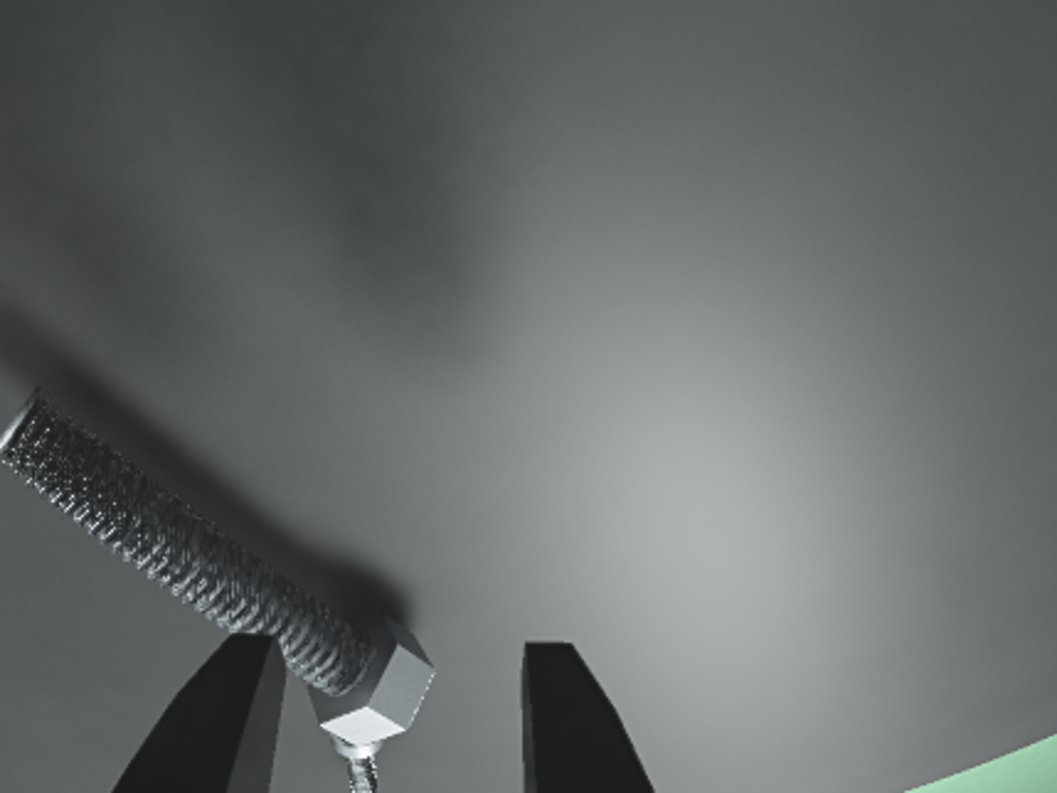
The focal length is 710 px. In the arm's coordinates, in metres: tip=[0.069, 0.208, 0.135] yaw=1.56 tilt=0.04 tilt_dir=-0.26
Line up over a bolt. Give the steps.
Bolt: at (222, 577)
Where the gripper would land: (418, 487)
Error right in the image ≈ -0.035 m
Error up in the image ≈ -0.008 m
Image right, in the arm's axes = (cos(yaw), sin(yaw)) = (cos(1.56), sin(1.56)) = (0.011, 1.000)
Image up, in the arm's axes = (-sin(yaw), cos(yaw)) = (-1.000, 0.011)
Move = error right · image right + error up · image up = -0.035 · (0.011, 1.000) + (-0.008) · (-1.000, 0.011) = (0.008, -0.035) m
Goal = tip + move = (0.069, 0.208) + (0.008, -0.035) = (0.077, 0.173) m
Distance to move = √(0.008² + (-0.035)²) = 0.036 m
Lined up before the move (within 0.02 m)? 0.036 ≥ 0.02, so no
